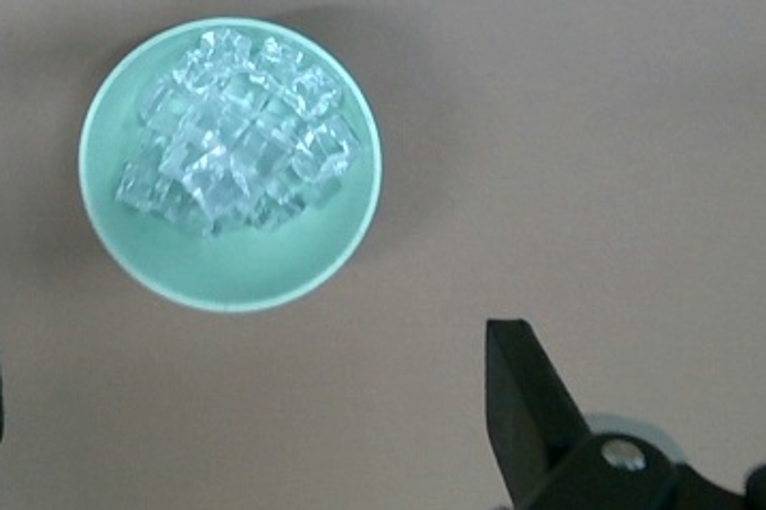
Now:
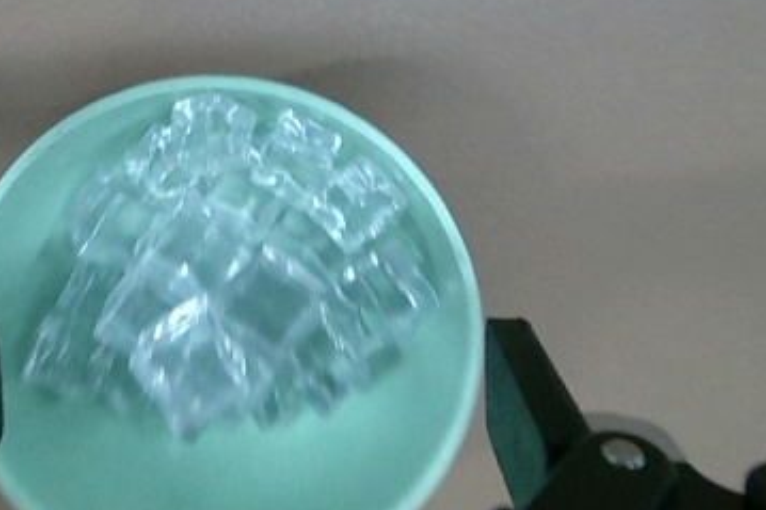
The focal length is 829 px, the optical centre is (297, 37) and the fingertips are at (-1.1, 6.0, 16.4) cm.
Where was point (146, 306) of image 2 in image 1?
[188, 154]
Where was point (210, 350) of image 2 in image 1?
[227, 175]
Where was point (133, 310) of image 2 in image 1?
[181, 156]
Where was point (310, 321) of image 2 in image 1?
[285, 162]
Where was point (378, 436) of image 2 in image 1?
[324, 228]
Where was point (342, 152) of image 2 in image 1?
[303, 62]
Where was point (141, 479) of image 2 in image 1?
[185, 257]
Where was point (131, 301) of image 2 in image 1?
[179, 152]
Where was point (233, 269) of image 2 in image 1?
[239, 132]
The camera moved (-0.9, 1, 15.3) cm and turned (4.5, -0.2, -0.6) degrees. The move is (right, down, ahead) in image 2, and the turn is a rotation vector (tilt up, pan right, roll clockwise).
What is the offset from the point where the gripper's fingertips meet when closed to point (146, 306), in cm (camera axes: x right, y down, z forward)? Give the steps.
Match in image 1: (188, 154)
Lens distortion: small
With the camera's turn undone = (188, 154) rotated by (-4.5, 0.2, 0.6) degrees = (188, 220)
Disparity in y = 220 - 306 = -86 px
Pixels from centre = 220 - 37 = 183 px
Depth = (focal length × move down - pixels from centre × move ahead) / disparity = (829 × 1 - 183 × 15.3) / (-86) = (829 - 2799.9) / (-86) = -1970.9 / (-86) = 22.9 cm
Right of the camera = (x - centre x) × depth / focal length = (146 - 297) × 22.9 / 829 = -4.2 cm
Down from the camera = (y - centre y) × depth / focal length = (306 - 37) × 22.9 / 829 = 7.4 cm
Offset = (right, down, depth) - fingertips = (-4.2, 7.4, 22.9) - (-1.1, 6.0, 16.4) = (-3.1, 1.4, 6.5) cm
If I closed now, would that point be between the fingertips? no
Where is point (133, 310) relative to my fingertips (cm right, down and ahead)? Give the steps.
Match in image 1: (181, 156)
Lens distortion: small
With the camera's turn undone = (181, 156) rotated by (-4.5, 0.2, 0.6) degrees = (181, 222)
Disparity in y = 222 - 310 = -88 px
Pixels from centre = 222 - 37 = 185 px
Depth = (focal length × move down - pixels from centre × move ahead) / disparity = (829 × 1 - 185 × 15.3) / (-88) = (829 - 2830.5) / (-88) = -2001.5 / (-88) = 22.7 cm
Right of the camera = (x - centre x) × depth / focal length = (133 - 297) × 22.7 / 829 = -4.5 cm
Down from the camera = (y - centre y) × depth / focal length = (310 - 37) × 22.7 / 829 = 7.5 cm
Offset = (right, down, depth) - fingertips = (-4.5, 7.5, 22.7) - (-1.1, 6.0, 16.4) = (-3.4, 1.5, 6.3) cm
If I closed now, would that point be between the fingertips? no
